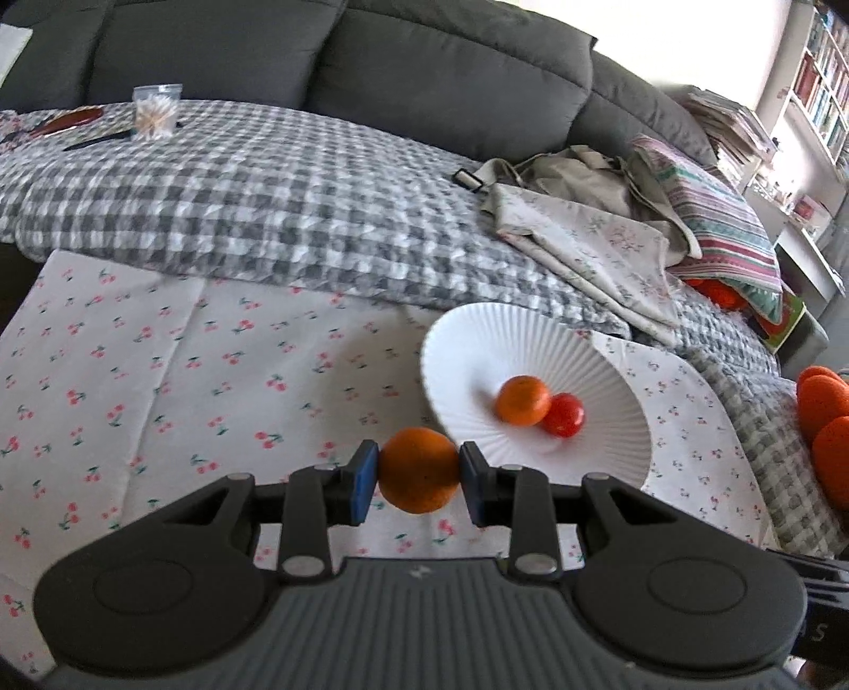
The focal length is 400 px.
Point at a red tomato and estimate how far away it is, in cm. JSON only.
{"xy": [564, 420], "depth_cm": 30.2}
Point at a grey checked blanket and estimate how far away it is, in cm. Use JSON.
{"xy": [254, 192], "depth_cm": 33.9}
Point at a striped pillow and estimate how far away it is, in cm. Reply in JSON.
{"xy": [738, 255], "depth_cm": 53.8}
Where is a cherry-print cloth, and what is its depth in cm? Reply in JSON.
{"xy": [146, 386], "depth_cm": 23.2}
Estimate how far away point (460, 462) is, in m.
0.140
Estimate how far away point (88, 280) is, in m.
0.267
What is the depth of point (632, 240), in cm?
55.0
